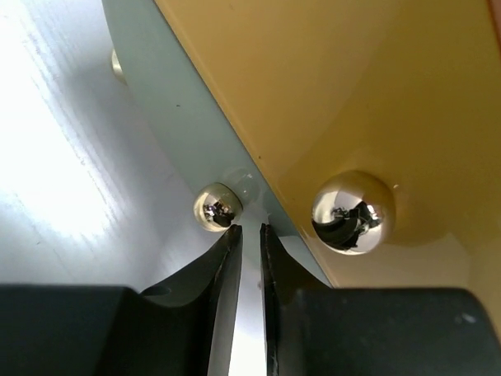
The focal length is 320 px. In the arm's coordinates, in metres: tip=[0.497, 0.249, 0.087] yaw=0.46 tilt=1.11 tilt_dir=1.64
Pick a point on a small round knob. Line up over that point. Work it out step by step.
Small round knob: at (354, 208)
Spot straight below the gripper: (250, 232)
Offset right in the image ≈ -0.021 m, after correcting for the viewing angle (in raw pixels, the point is right of the landing spot)
Offset up in the image ≈ 0.007 m
Image right, in the arm's axes = (cos(yaw), sin(yaw)) = (cos(0.46), sin(0.46)) = (0.896, 0.444)
Image up, in the arm's axes = (-sin(yaw), cos(yaw)) = (-0.444, 0.896)
Move = offset right × image right + offset up × image up = -0.021 × (0.896, 0.444) + 0.007 × (-0.444, 0.896) = (-0.022, -0.003) m
Target = tip + move = (0.497, 0.249) + (-0.022, -0.003) = (0.475, 0.246) m
Distance to move = √((-0.022)² + (-0.003)²) = 0.022 m
Already lined up (within 0.02 m)? 0.022 ≥ 0.02, so no
